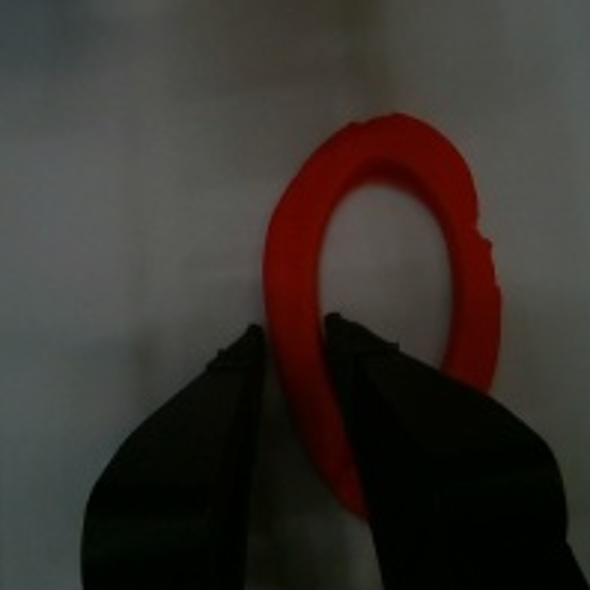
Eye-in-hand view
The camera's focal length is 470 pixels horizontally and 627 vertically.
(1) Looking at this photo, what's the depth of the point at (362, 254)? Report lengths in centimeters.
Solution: It's about 15.2 cm away.
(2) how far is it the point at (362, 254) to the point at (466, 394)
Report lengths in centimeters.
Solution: Straight line: 6.4 cm.
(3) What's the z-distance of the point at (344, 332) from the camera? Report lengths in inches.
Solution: About 5.4 in.
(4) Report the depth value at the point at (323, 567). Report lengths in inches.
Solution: 5.6 in.
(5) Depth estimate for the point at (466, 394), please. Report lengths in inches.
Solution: That's 3.7 in.
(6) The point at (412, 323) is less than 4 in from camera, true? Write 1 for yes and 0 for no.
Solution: 0
